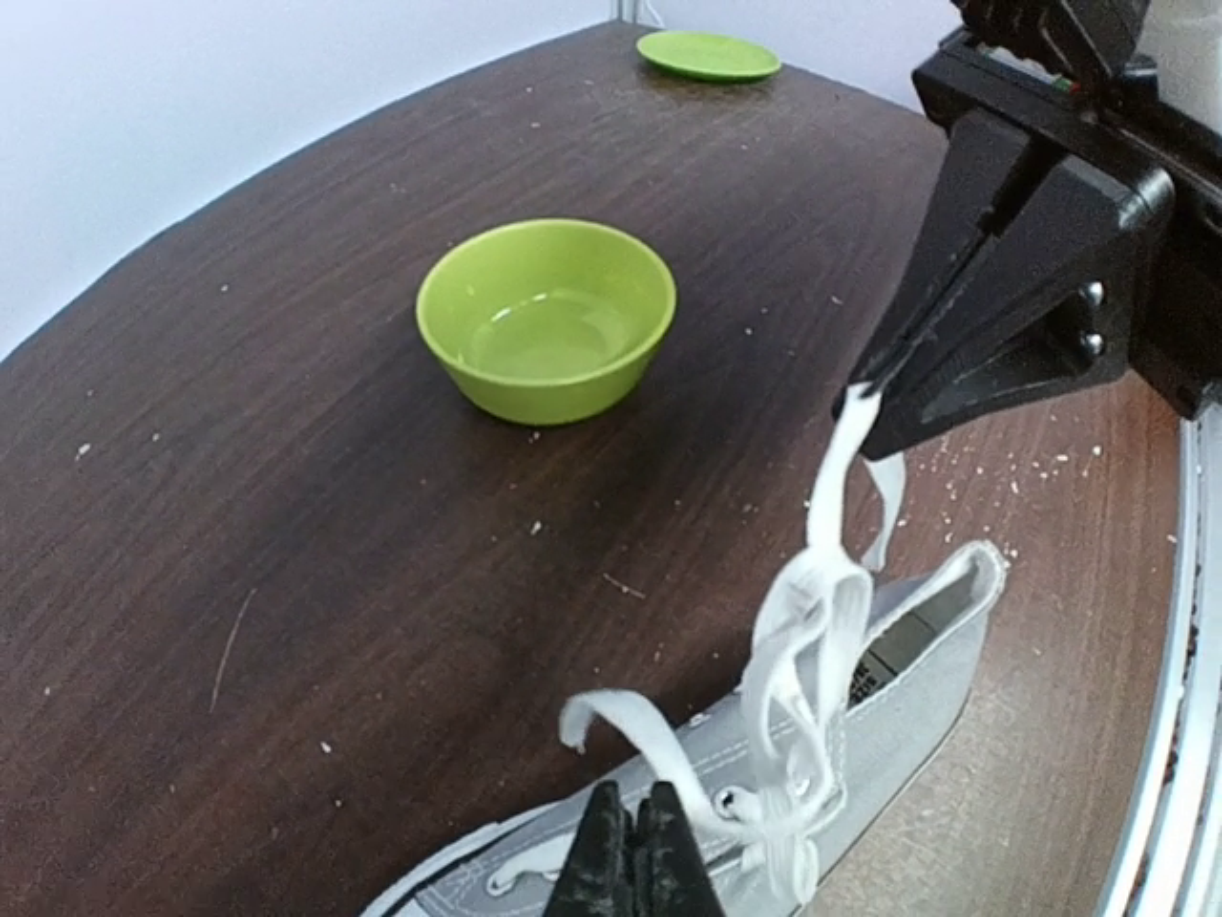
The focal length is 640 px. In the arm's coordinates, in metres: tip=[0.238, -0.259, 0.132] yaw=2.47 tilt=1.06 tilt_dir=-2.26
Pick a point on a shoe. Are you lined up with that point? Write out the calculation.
Shoe: pixel (892, 696)
Where the gripper would land if lowered vertically: (618, 853)
Gap right in the image ≈ 0.085 m
Gap up in the image ≈ 0.042 m
Image right, in the arm's axes = (cos(yaw), sin(yaw)) = (cos(2.47), sin(2.47)) = (-0.783, 0.622)
Image up, in the arm's axes = (-sin(yaw), cos(yaw)) = (-0.622, -0.783)
Move = gap right · image right + gap up · image up = 0.085 · (-0.783, 0.622) + 0.042 · (-0.622, -0.783) = (-0.093, 0.020) m
Goal = tip + move = (0.238, -0.259) + (-0.093, 0.020) = (0.145, -0.239) m
Length of the move = √((-0.093)² + 0.020²) = 0.095 m
Lined up (within 0.02 m)? 0.095 ≥ 0.02, so no
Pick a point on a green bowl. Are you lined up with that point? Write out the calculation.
Green bowl: pixel (545, 316)
Where the gripper would land if lowered vertically: (618, 853)
Gap right in the image ≈ -0.041 m
Gap up in the image ≈ 0.238 m
Image right, in the arm's axes = (cos(yaw), sin(yaw)) = (cos(2.47), sin(2.47)) = (-0.783, 0.622)
Image up, in the arm's axes = (-sin(yaw), cos(yaw)) = (-0.622, -0.783)
Move = gap right · image right + gap up · image up = -0.041 · (-0.783, 0.622) + 0.238 · (-0.622, -0.783) = (-0.116, -0.212) m
Goal = tip + move = (0.238, -0.259) + (-0.116, -0.212) = (0.122, -0.471) m
Length of the move = √((-0.116)² + (-0.212)²) = 0.242 m
Lined up (within 0.02 m)? 0.242 ≥ 0.02, so no
